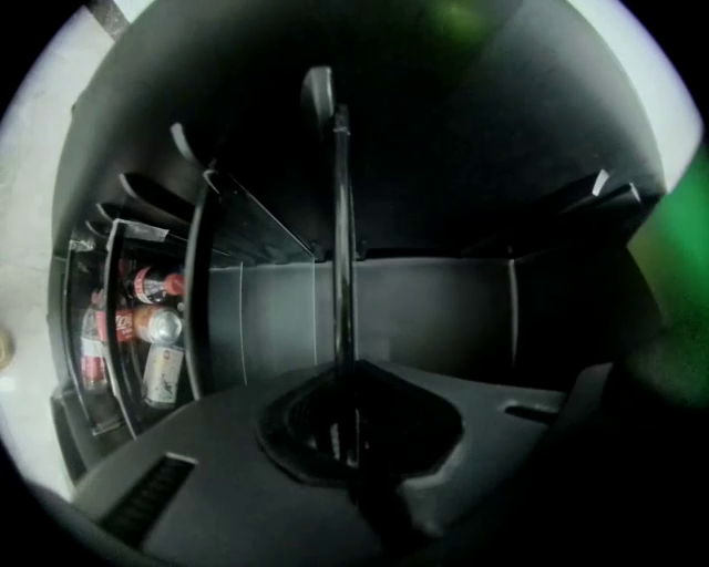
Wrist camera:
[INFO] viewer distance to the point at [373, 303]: 0.271 m
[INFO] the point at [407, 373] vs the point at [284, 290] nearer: the point at [407, 373]
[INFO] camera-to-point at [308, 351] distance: 0.265 m
